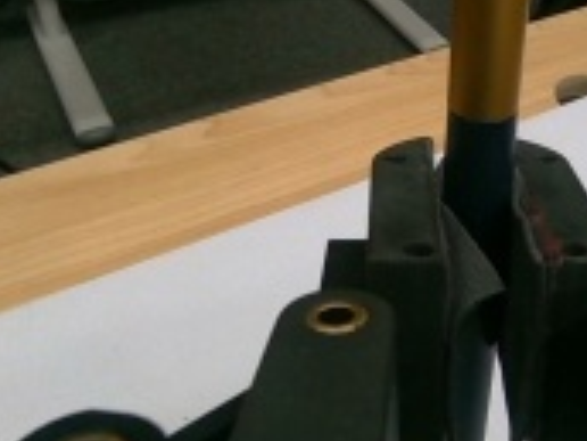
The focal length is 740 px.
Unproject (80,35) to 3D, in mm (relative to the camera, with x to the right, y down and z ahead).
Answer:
(-461, -405, 1667)

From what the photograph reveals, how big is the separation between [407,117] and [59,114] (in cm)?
121.8

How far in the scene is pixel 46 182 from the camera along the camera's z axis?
376 mm

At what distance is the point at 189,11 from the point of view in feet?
5.722

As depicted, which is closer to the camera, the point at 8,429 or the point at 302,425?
the point at 302,425

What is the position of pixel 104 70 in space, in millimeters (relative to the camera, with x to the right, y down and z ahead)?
(-387, -313, 1580)

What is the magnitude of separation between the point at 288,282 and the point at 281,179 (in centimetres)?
8.6

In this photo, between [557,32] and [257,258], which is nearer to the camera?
[257,258]

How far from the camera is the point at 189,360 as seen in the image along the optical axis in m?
0.283

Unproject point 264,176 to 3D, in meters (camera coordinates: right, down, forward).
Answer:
(-0.014, -0.023, 0.381)

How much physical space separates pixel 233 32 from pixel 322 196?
4.553 feet

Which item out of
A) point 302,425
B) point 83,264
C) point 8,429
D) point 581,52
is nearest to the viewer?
point 302,425

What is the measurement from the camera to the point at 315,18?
1.735 meters

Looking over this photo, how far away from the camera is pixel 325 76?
157.4 cm

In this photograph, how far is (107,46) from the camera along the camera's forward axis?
1.640 m

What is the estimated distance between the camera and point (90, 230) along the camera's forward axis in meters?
0.355

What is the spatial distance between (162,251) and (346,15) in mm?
1510

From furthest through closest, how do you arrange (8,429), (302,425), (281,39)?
(281,39), (8,429), (302,425)

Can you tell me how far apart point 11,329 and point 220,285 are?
77 mm

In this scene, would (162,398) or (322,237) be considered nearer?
(162,398)

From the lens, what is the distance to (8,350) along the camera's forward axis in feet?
0.942

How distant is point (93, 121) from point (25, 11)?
0.518 meters

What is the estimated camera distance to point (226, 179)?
38.0 centimetres
